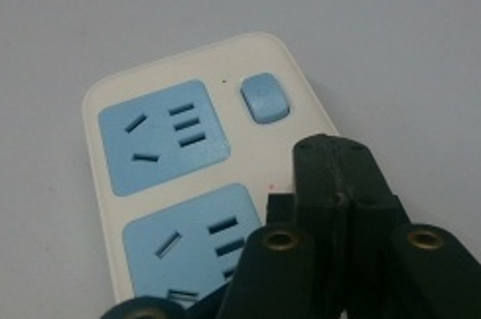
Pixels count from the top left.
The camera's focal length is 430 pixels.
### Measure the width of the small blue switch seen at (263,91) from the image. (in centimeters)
Best guess: 1.1 centimetres.

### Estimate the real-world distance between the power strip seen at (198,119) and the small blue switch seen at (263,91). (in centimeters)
Just about 2.1 centimetres.

